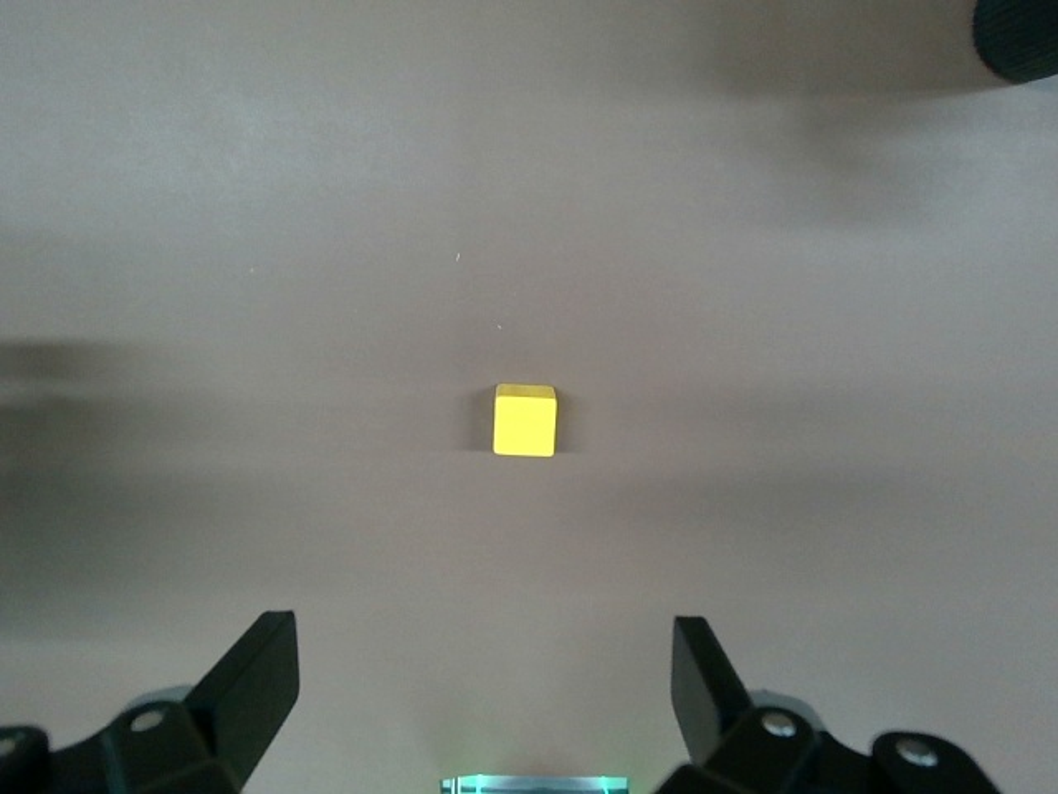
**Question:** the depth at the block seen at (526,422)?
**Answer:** 20.3 inches from the camera.

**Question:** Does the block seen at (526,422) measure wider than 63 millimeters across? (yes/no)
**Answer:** no

